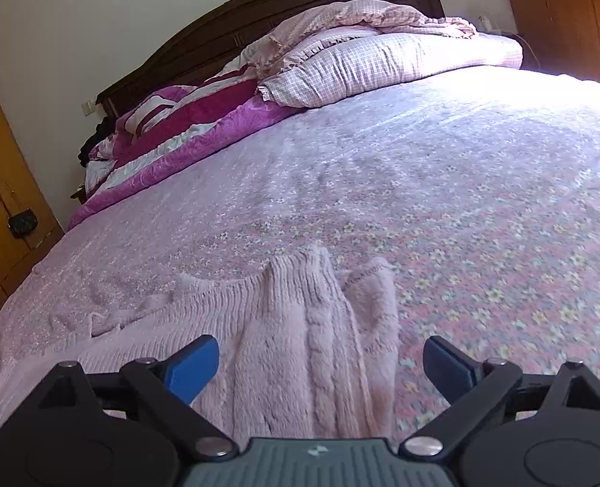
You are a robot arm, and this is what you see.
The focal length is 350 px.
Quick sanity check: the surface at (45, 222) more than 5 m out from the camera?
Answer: Nope
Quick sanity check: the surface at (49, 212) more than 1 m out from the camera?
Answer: Yep
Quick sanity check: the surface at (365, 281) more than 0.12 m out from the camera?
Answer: Yep
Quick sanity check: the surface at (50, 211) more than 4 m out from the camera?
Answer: Nope
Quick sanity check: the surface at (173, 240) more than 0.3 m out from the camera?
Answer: Yep
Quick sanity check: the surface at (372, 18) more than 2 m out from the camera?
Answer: Nope
